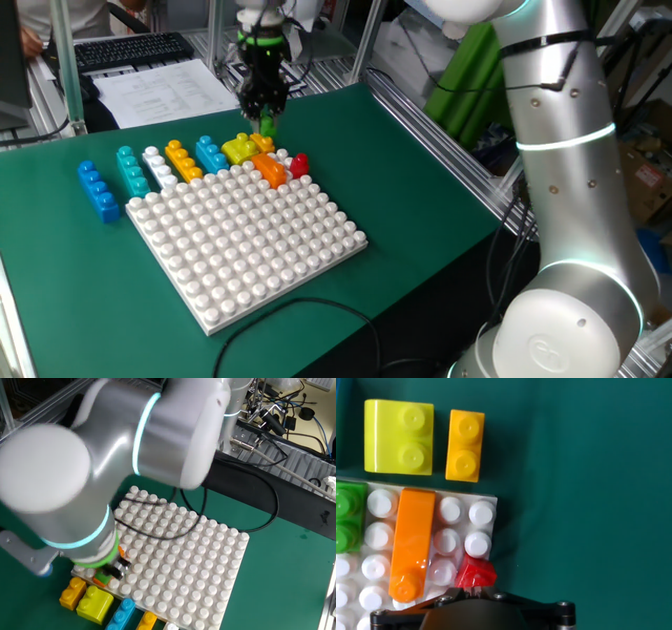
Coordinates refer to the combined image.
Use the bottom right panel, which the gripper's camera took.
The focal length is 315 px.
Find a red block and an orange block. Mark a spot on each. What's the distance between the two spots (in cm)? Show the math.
Red block: at (476, 572), depth ≈ 29.9 cm
Orange block: at (411, 544), depth ≈ 29.0 cm
Gap in the image plane ≈ 6.5 cm
Depth gap = 29.9 - 29.0 = 0.9 cm
Straight-line distance = √(gap in the image plane² + depth gap²) = √(6.5² + 0.9²) = 6.6 cm
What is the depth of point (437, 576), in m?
0.316
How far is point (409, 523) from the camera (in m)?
0.289
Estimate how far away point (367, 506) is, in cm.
29.8
